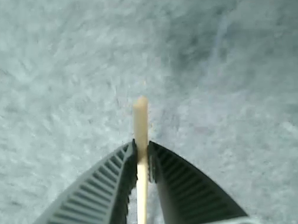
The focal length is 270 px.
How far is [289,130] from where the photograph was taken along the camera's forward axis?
0.579ft

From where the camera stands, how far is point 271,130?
0.583ft

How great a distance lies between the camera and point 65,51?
17.5 cm

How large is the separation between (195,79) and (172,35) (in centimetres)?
3.2

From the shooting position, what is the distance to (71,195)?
0.304ft

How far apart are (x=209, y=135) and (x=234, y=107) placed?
26 millimetres

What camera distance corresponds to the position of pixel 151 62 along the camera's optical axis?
17.1 cm

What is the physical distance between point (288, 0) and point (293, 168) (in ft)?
0.368

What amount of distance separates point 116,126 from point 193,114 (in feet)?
0.182

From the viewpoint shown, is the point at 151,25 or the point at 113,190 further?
the point at 151,25

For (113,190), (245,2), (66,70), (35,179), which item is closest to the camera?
(113,190)

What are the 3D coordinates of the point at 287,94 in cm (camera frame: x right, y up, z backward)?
(8.9, 1.1, -16.8)

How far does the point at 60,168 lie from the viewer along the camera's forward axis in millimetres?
209

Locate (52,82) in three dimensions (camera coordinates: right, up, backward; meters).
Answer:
(-0.066, 0.020, -0.185)

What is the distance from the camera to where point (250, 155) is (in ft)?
0.609

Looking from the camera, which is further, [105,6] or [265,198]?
[265,198]

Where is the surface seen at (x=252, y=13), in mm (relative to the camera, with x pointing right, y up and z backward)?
(61, 58, -153)

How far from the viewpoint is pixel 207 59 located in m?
0.166

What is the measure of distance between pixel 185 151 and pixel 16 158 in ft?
0.424

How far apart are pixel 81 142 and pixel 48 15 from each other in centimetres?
8.9

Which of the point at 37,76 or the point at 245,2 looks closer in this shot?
the point at 245,2

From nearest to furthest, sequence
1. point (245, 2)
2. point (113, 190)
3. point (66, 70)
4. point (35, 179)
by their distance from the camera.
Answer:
point (113, 190) → point (245, 2) → point (66, 70) → point (35, 179)

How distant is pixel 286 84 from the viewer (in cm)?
16.6
